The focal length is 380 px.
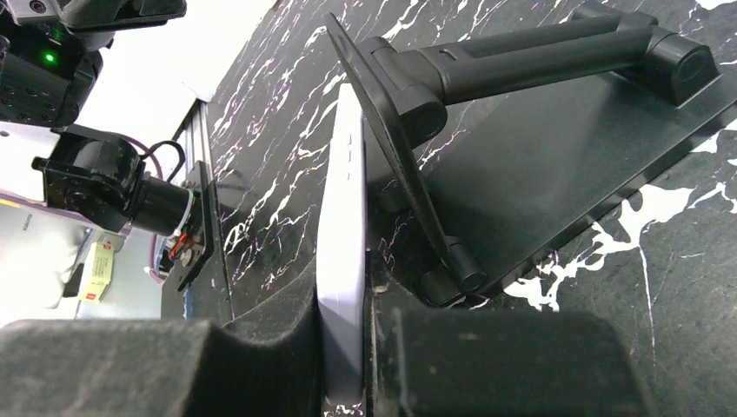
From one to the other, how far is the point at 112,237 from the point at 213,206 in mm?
464

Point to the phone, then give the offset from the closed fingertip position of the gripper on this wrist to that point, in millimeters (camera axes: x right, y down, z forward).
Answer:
(341,244), offset (1, -9, -53)

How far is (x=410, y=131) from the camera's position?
0.108m

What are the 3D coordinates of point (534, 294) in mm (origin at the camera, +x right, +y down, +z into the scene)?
(63, 31, 143)

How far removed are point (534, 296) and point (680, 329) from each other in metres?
0.044

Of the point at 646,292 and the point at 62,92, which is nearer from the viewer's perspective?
the point at 646,292

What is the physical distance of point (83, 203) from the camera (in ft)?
1.215

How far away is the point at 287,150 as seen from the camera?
34.5cm

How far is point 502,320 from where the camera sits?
0.110 feet

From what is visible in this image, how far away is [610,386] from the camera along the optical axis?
0.030 meters

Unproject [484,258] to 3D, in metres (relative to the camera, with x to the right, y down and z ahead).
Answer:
(0.049, 0.019, 0.159)

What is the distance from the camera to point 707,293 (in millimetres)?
108

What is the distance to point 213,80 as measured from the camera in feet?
2.176

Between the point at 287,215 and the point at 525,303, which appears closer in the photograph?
the point at 525,303

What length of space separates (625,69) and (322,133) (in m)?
0.218

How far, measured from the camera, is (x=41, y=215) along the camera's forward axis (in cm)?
82.9

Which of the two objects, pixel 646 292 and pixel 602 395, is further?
pixel 646 292

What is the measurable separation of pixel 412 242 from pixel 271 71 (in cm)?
35.2
